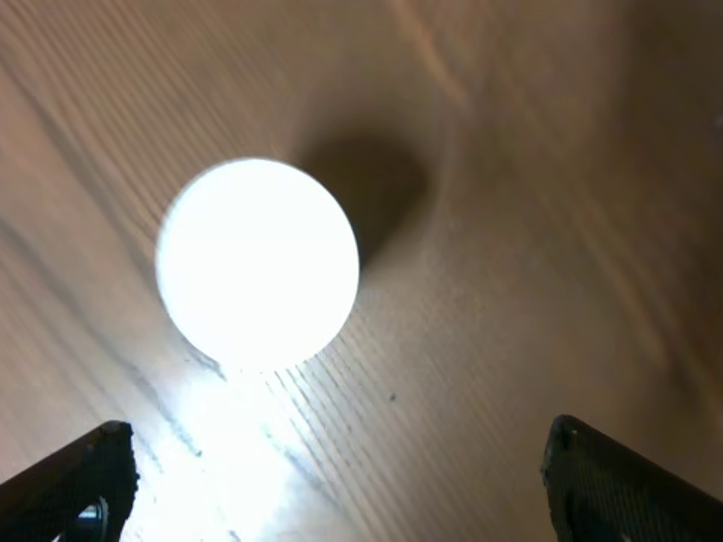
Prompt: Can you tell me whether the point at <496, 200> or the point at <282, 313> is closer to the camera?
(A) the point at <496, 200>
(B) the point at <282, 313>
Response: B

Prompt: What distance separates the point at <592, 514> from the point at <217, 250>?
(A) 28 centimetres
(B) 54 centimetres
(C) 8 centimetres
(D) 15 centimetres
Response: D

Prompt: how far is it the point at <526, 187> to the point at <160, 347>
(A) 38 centimetres
(B) 65 centimetres
(C) 22 centimetres
Response: C

Prompt: Relative to the camera, is the point at <223, 509> nearer than the point at <217, 250>?
(A) Yes
(B) No
Response: B

Prompt: Taking the point at <592, 514> as the reference, how far behind it is the point at <160, 347> in depth?
(A) 14 centimetres
(B) 21 centimetres
(C) 9 centimetres
(D) 6 centimetres
Response: B

Prompt: Next, the distance between the point at <223, 509> and the point at <496, 200>.
(A) 15 centimetres
(B) 54 centimetres
(C) 35 centimetres
(D) 23 centimetres
Response: D

